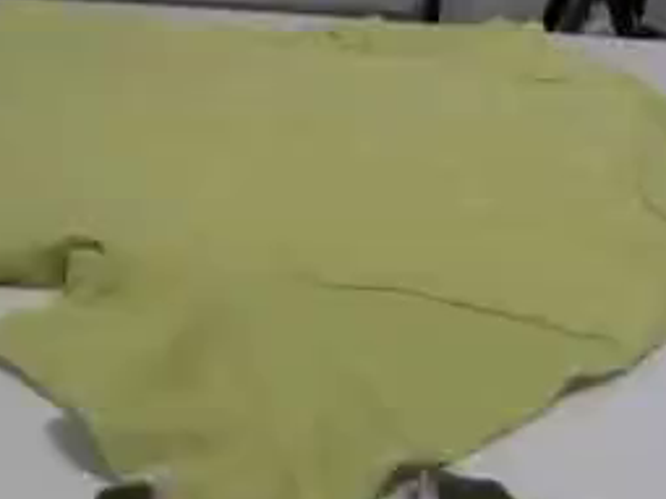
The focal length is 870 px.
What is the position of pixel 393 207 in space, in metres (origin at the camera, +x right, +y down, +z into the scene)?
(0.026, -0.018, 0.387)

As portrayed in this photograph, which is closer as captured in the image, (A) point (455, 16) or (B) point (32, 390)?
(B) point (32, 390)

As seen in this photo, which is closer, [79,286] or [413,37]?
[79,286]

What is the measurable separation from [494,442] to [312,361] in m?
0.064

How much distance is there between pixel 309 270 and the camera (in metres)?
0.334

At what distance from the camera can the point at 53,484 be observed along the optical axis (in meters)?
0.228

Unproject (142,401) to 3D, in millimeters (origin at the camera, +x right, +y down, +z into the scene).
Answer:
(-58, 46, 257)

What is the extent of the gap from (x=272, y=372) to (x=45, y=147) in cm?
23.3

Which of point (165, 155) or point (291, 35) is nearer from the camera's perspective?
point (165, 155)

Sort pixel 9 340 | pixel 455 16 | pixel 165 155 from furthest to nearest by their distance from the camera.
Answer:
pixel 455 16 > pixel 165 155 > pixel 9 340

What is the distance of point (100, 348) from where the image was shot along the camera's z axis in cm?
28.2

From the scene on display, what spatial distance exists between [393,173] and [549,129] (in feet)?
0.361

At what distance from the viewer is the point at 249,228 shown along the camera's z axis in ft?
1.192

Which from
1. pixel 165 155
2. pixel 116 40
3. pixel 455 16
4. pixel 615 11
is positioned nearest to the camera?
pixel 165 155

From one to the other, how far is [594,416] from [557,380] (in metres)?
0.017

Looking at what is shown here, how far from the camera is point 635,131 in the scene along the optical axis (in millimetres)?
478

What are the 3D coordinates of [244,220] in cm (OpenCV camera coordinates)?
(-3.8, -1.2, 37.1)

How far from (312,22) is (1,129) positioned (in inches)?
11.74

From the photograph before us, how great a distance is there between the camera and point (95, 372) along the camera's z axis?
0.269 m

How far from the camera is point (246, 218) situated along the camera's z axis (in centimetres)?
37.4

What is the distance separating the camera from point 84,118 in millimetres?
482

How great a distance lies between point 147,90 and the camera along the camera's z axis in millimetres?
533

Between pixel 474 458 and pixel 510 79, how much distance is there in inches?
14.16
